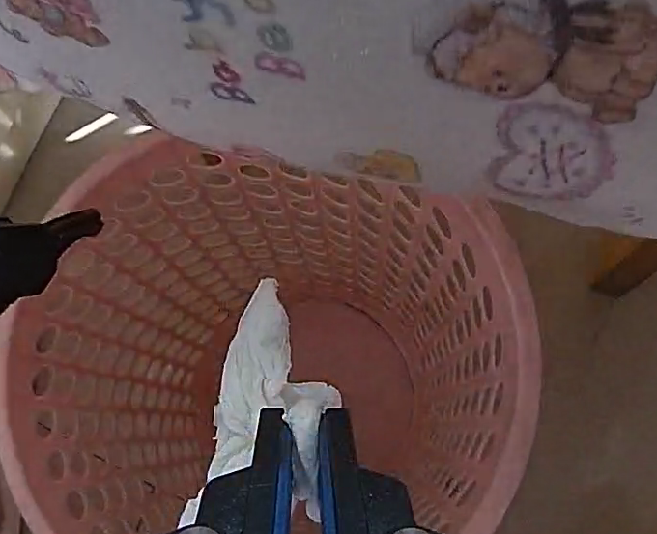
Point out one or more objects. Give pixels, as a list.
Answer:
- pink basket [405, 297]

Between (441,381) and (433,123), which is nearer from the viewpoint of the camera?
(433,123)

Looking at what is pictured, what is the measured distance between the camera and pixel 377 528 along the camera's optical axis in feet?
0.275

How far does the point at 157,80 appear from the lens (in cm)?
11.9

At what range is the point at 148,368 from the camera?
367mm

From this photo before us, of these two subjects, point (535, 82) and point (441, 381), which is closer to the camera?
point (535, 82)

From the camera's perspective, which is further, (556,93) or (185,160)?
(185,160)

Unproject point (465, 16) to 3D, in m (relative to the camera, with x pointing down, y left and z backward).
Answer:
(-0.035, -0.019, -0.077)

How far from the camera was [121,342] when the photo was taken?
0.333m

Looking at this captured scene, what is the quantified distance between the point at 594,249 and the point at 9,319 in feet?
1.344

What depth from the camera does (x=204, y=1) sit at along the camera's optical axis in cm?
8.9

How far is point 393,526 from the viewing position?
0.084m

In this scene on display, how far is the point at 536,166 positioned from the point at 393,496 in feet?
0.212

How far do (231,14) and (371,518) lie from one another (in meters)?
0.084

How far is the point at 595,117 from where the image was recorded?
90mm

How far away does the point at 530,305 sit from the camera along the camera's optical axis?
0.227 m

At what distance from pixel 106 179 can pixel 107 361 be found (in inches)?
4.48

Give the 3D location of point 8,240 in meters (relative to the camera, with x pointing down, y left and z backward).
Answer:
(-0.007, 0.079, -0.132)
